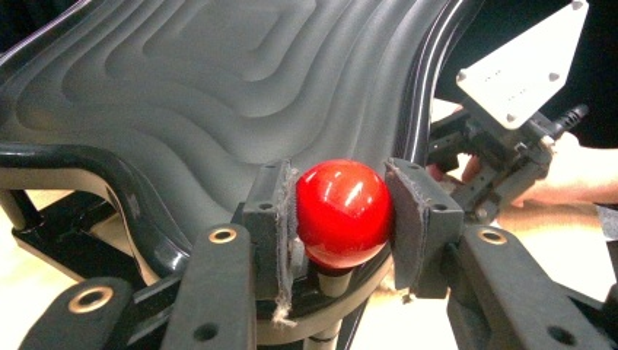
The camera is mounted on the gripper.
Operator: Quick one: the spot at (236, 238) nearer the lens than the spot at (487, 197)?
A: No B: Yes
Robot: B: Yes
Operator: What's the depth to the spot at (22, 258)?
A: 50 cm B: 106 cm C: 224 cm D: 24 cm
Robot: D: 24 cm
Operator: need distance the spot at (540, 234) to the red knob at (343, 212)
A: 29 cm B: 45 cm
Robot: A: 29 cm
